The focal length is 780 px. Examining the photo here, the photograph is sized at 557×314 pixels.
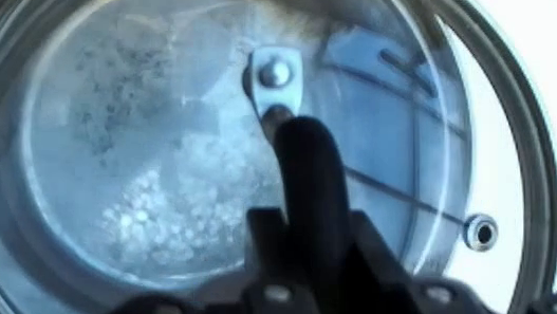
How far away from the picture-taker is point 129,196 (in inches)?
10.80

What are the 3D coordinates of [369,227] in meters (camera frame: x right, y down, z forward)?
(0.018, 0.014, 0.160)

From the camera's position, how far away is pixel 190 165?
278mm

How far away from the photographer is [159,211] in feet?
0.914

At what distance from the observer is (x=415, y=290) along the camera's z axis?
0.132 m

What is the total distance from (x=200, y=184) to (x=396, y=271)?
5.83 inches

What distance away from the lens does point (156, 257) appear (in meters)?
0.281

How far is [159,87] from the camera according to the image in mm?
267

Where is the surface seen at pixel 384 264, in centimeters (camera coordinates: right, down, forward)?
(1.9, 2.0, 14.4)

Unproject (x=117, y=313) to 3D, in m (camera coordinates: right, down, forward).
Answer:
(-0.025, 0.024, 0.118)

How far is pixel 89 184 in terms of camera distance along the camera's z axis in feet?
0.875

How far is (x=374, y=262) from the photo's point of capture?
0.472 feet

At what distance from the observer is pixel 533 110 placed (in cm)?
23.9
